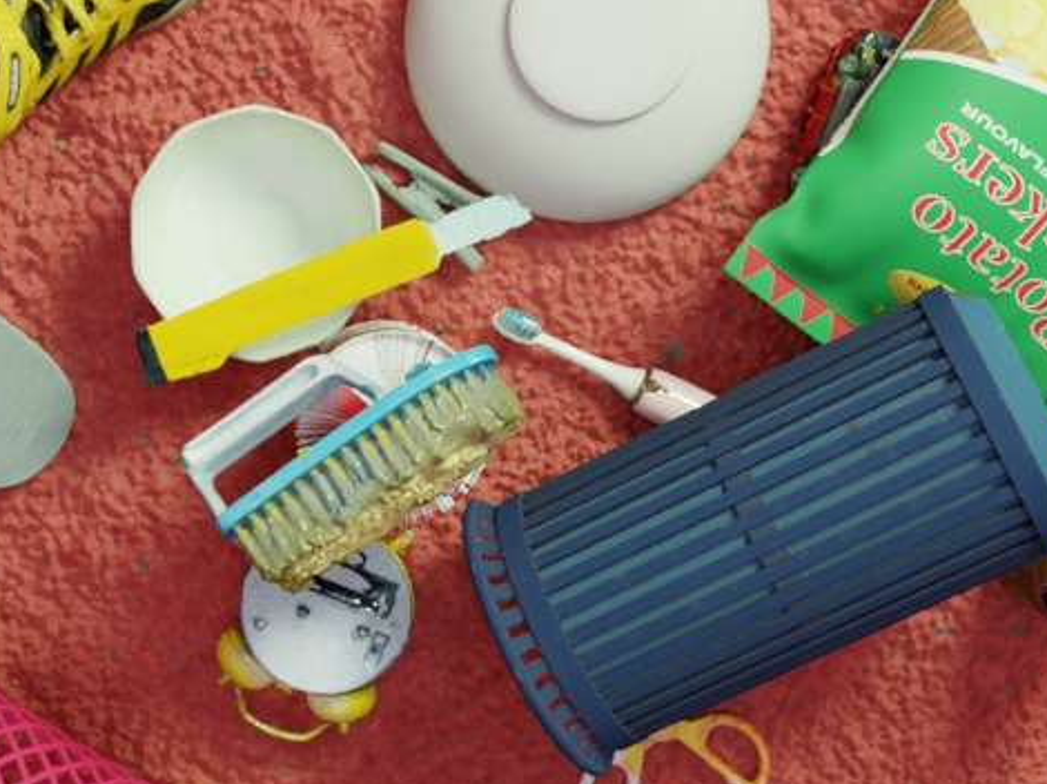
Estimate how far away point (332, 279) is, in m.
0.92
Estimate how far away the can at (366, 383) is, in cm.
94.7
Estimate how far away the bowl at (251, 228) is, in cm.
96.5
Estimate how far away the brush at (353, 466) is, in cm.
86.2
